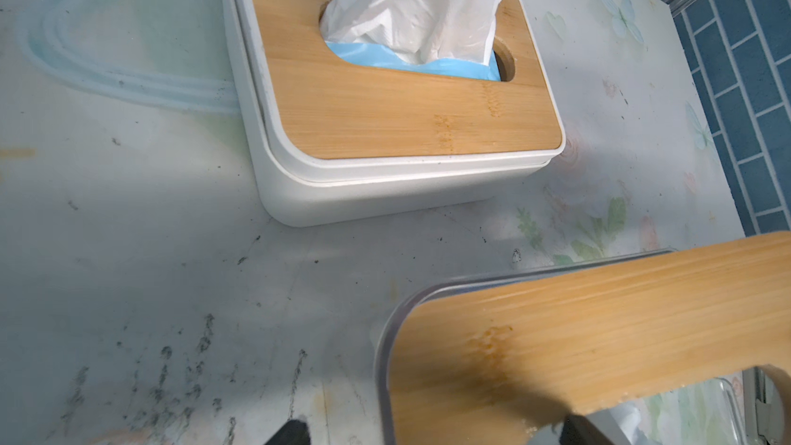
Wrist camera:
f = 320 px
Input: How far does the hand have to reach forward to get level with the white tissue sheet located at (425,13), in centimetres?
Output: 9.4 centimeters
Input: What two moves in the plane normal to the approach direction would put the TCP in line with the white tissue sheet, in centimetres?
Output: left by 0.4 centimeters, then up by 10.7 centimeters
